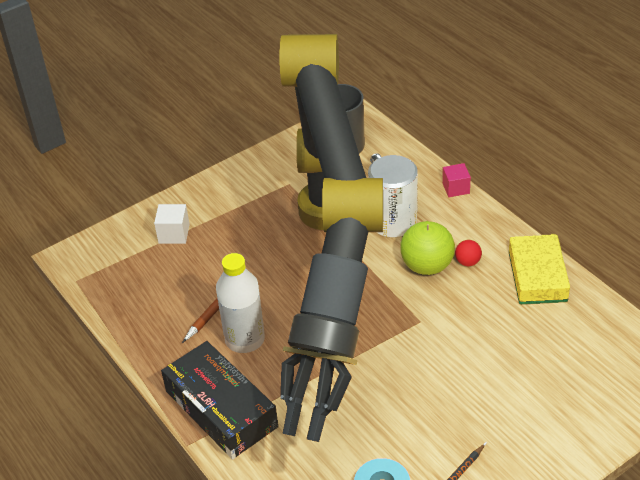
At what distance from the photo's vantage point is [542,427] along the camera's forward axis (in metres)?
1.484

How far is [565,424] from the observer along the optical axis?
4.875 ft

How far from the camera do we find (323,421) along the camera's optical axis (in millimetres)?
1339

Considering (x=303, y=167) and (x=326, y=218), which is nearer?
(x=326, y=218)

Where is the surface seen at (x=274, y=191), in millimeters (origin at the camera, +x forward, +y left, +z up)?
(1839, 74, 78)

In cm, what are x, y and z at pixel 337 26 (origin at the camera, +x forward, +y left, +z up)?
(378.9, -5.8, 71.2)

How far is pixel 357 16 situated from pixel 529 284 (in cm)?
235.6

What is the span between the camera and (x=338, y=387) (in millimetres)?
1324

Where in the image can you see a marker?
(203,319)

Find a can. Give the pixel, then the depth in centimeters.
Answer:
(397, 193), 168.2 centimeters

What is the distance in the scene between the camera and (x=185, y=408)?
59.97 inches

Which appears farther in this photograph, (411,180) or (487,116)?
(487,116)

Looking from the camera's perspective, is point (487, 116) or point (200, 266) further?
point (487, 116)

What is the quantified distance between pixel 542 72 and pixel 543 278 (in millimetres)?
2042

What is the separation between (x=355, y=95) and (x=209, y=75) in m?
1.826

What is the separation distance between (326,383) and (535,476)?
306 mm

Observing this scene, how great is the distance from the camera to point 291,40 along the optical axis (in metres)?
1.460

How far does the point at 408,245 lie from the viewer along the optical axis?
5.421ft

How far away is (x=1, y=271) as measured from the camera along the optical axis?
3.047 meters
